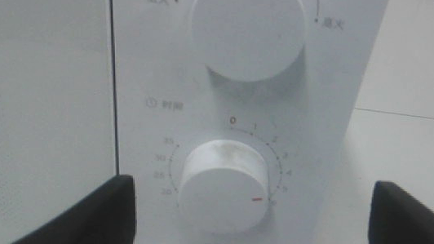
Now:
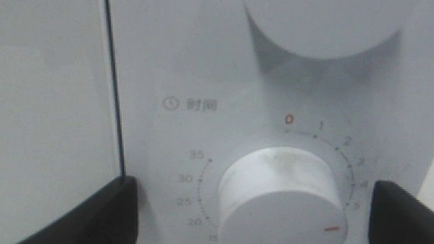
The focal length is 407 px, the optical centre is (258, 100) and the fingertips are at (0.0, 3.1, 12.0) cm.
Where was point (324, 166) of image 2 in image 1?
[258, 156]
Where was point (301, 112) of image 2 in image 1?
[241, 115]
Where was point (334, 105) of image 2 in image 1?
[264, 113]
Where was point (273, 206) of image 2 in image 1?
[215, 179]
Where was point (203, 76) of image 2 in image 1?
[173, 86]
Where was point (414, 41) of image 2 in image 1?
[315, 72]
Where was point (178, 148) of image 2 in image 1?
[155, 135]
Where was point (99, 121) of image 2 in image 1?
[102, 111]
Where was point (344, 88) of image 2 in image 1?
[270, 101]
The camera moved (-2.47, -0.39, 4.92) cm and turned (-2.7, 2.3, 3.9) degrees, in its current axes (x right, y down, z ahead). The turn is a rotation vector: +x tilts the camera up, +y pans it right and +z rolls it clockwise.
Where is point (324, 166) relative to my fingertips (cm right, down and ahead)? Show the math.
Match in image 1: (258, 156)
Lens distortion: small
With the camera's turn undone = (258, 156) rotated by (2.7, -2.3, -3.9) degrees = (245, 137)
Shift in x = 245 - 324 = -79 px
Pixels from centre = 245 - 258 = -13 px
Depth = (focal length * move right - pixels from centre * move ahead) / shift = (407 * (-2.47) - (-13) * 4.92) / (-79) = (-1005.29 - (-63.96)) / (-79) = -941.33 / (-79) = 11.9 cm
Right of the camera = (x - centre x) * depth / focal length = (324 - 258) * 11.9 / 407 = 1.9 cm
Down from the camera = (y - centre y) * depth / focal length = (166 - 100) * 11.9 / 407 = 1.9 cm
Offset = (right, down, depth) - fingertips = (1.9, 1.9, 11.9) - (0.0, 3.1, 12.0) = (1.9, -1.2, -0.1) cm
Between the fingers? maybe
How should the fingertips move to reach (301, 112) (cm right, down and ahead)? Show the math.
Match in image 1: (241, 115)
Lens distortion: small
With the camera's turn undone = (241, 115) rotated by (2.7, -2.3, -3.9) degrees = (225, 98)
Shift in x = 225 - 301 = -76 px
Pixels from centre = 225 - 258 = -33 px
Depth = (focal length * move right - pixels from centre * move ahead) / shift = (407 * (-2.47) - (-33) * 4.92) / (-76) = (-1005.29 - (-162.36)) / (-76) = -842.93 / (-76) = 11.1 cm
Right of the camera = (x - centre x) * depth / focal length = (301 - 258) * 11.1 / 407 = 1.2 cm
Down from the camera = (y - centre y) * depth / focal length = (112 - 100) * 11.1 / 407 = 0.3 cm
Offset = (right, down, depth) - fingertips = (1.2, 0.3, 11.1) - (0.0, 3.1, 12.0) = (1.2, -2.8, -0.9) cm
Between the fingers? no
